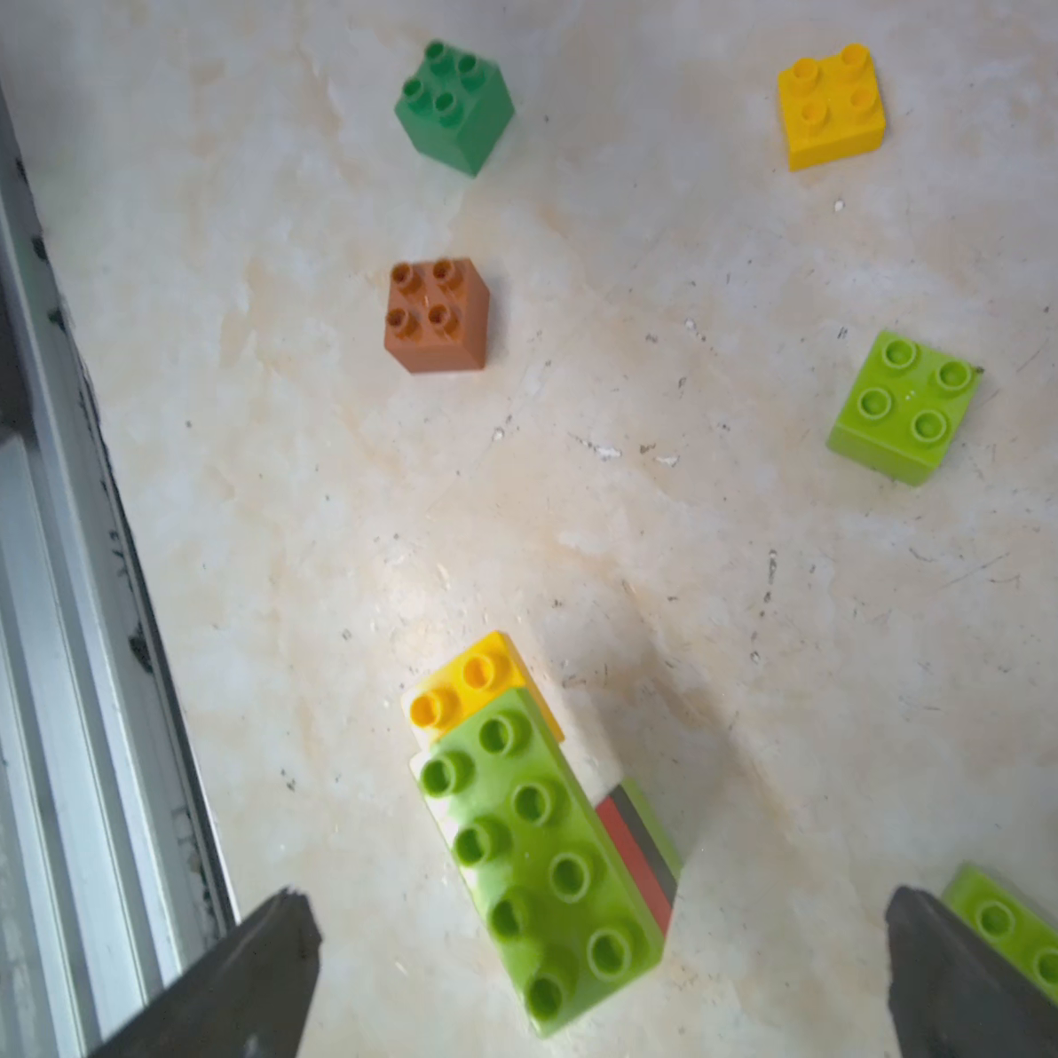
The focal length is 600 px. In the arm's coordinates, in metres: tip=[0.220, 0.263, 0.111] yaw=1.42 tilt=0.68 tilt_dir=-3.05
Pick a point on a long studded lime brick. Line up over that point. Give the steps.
Long studded lime brick: at (557, 900)
Spot straight below the gripper: (666, 799)
Error right in the image ≈ -0.017 m
Error up in the image ≈ -0.010 m
Image right, in the arm's axes = (cos(yaw), sin(yaw)) = (cos(1.42), sin(1.42)) = (0.150, 0.989)
Image up, in the arm's axes = (-sin(yaw), cos(yaw)) = (-0.989, 0.150)
Move = error right × image right + error up × image up = -0.017 × (0.150, 0.989) + (-0.010) × (-0.989, 0.150) = (0.007, -0.018) m
Goal = tip + move = (0.220, 0.263) + (0.007, -0.018) = (0.227, 0.245) m
Distance to move = √(0.007² + (-0.018)²) = 0.019 m
Lined up already (within 0.02 m)? 0.019 < 0.02, so yes
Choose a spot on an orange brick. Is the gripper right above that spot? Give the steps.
Orange brick: at (439, 297)
Spot straight below the gripper: (666, 799)
Error right in the image ≈ -0.079 m
Error up in the image ≈ 0.163 m
Image right, in the arm's axes = (cos(yaw), sin(yaw)) = (cos(1.42), sin(1.42)) = (0.150, 0.989)
Image up, in the arm's axes = (-sin(yaw), cos(yaw)) = (-0.989, 0.150)
Move = error right × image right + error up × image up = -0.079 × (0.150, 0.989) + 0.163 × (-0.989, 0.150) = (-0.173, -0.054) m
Goal = tip + move = (0.220, 0.263) + (-0.173, -0.054) = (0.047, 0.209) m
Distance to move = √((-0.173)² + (-0.054)²) = 0.181 m
Lined up (within 0.02 m)? 0.181 ≥ 0.02, so no
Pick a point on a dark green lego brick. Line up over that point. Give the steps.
Dark green lego brick: at (457, 105)
Spot straight below the gripper: (666, 799)
Error right in the image ≈ -0.074 m
Error up in the image ≈ 0.235 m
Image right, in the arm's axes = (cos(yaw), sin(yaw)) = (cos(1.42), sin(1.42)) = (0.150, 0.989)
Image up, in the arm's axes = (-sin(yaw), cos(yaw)) = (-0.989, 0.150)
Move = error right × image right + error up × image up = -0.074 × (0.150, 0.989) + 0.235 × (-0.989, 0.150) = (-0.244, -0.038) m
Goal = tip + move = (0.220, 0.263) + (-0.244, -0.038) = (-0.024, 0.225) m
Distance to move = √((-0.244)² + (-0.038)²) = 0.247 m
Lined up already (within 0.02 m)? 0.247 ≥ 0.02, so no
